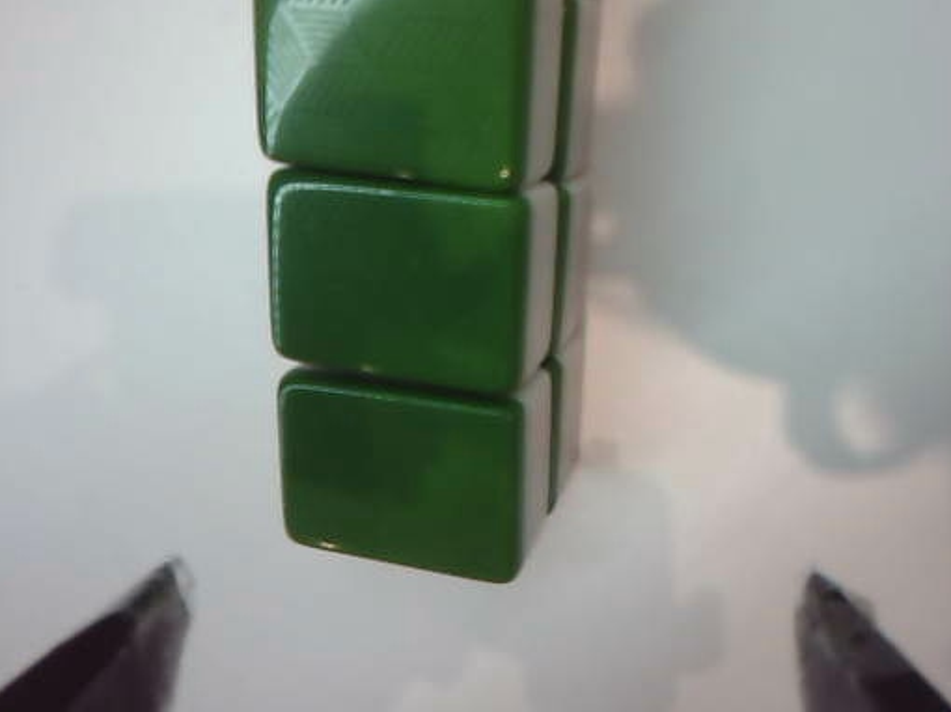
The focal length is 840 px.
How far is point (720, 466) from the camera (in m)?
0.174
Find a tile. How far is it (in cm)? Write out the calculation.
Location: (409, 69)
Opposite edges: (259, 61), (558, 82)
Apparent size = √((558 − 259)² + (82 − 61)²) = 300 px
Physical size ≈ 4.6 cm
Depth = focal length × physical size / apparent size = 840 × 4.6 / 300 = 12.9 cm
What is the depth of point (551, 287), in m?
0.145
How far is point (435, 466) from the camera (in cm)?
14.1
